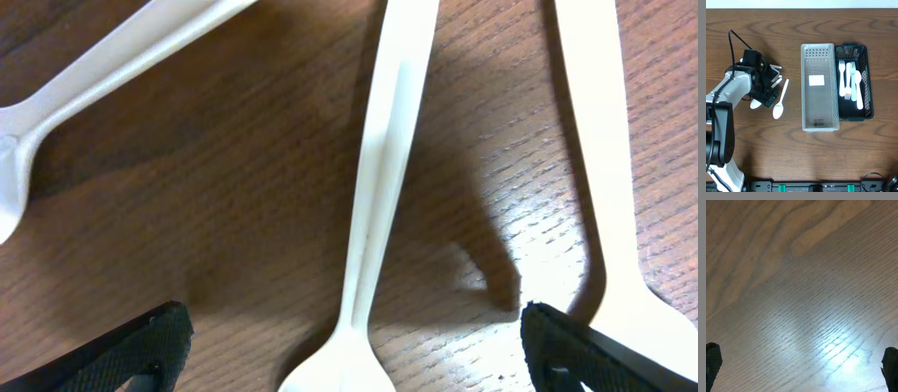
how much distance between gripper fingers and the white spoon at (376, 208)
Answer in cm. Number only.
Answer:
3
